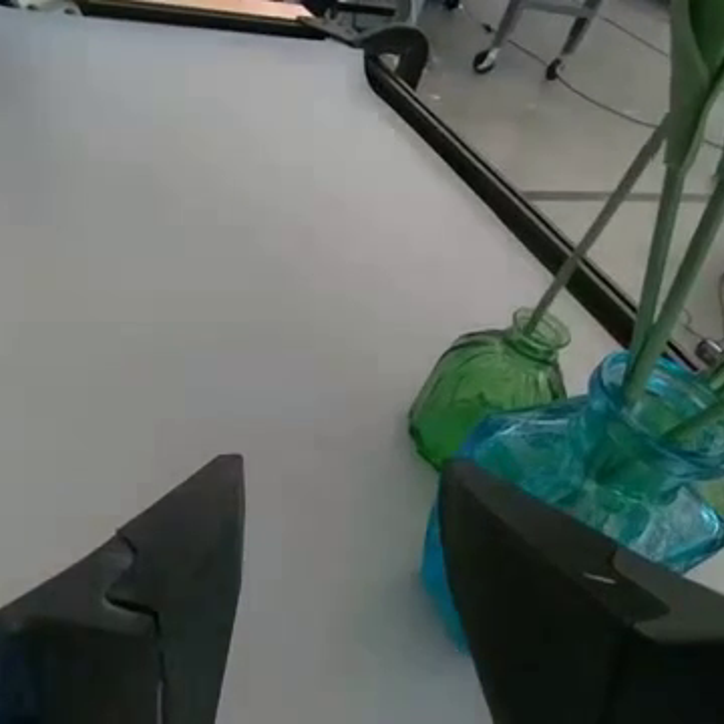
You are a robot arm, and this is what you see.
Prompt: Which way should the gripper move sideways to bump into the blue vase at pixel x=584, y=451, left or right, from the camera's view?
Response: right

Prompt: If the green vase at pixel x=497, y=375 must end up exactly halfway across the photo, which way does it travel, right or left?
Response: left

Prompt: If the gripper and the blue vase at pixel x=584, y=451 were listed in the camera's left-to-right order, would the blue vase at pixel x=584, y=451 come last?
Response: yes

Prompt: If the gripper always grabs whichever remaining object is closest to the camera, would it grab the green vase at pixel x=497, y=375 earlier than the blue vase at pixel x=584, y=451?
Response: no

